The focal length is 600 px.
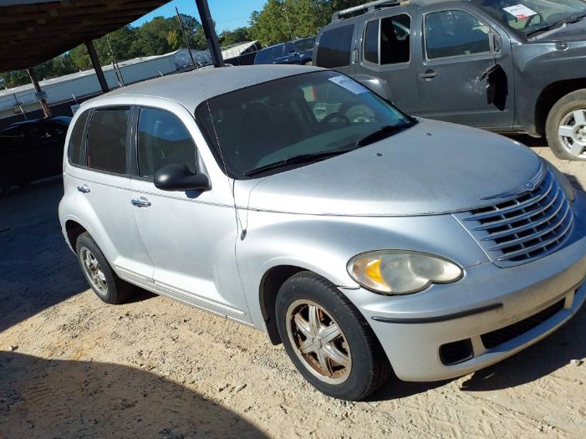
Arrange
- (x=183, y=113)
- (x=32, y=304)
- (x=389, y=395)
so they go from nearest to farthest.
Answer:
(x=389, y=395) < (x=183, y=113) < (x=32, y=304)

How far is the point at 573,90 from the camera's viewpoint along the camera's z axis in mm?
5984

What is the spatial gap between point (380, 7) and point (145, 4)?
7.18 metres

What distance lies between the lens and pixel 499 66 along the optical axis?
6393mm

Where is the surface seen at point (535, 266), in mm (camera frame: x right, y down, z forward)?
(1144, 221, 2791)

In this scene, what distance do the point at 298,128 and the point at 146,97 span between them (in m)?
1.18

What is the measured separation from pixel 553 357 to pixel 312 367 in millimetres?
1304

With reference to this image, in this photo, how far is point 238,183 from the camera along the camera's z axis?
347 cm

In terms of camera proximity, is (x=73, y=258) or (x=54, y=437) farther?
(x=73, y=258)

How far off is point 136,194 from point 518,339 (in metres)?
2.71

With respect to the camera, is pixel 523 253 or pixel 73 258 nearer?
pixel 523 253

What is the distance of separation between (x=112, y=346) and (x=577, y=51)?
16.4 feet

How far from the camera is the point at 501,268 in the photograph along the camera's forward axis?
2732mm

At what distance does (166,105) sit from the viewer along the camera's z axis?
159 inches

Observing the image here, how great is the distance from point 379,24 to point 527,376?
5.63 meters

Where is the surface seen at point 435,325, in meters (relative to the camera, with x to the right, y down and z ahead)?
(0.64, 0.48, 2.66)

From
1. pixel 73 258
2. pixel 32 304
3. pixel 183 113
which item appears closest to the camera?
pixel 183 113

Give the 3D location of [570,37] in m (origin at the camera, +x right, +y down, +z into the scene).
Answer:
(2.72, -1.79, 5.86)

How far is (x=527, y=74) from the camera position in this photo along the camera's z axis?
6.16 meters

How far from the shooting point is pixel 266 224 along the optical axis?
3275 millimetres

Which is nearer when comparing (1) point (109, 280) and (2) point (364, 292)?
(2) point (364, 292)

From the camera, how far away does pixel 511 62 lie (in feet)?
20.7

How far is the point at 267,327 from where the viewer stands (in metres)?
3.45
